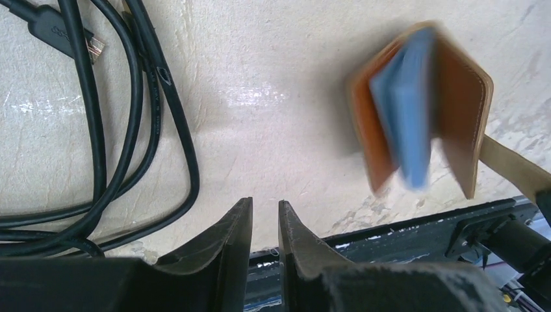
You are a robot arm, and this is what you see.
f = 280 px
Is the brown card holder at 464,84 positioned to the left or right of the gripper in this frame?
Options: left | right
right
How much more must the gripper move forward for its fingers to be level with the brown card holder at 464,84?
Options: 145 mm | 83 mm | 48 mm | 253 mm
48 mm
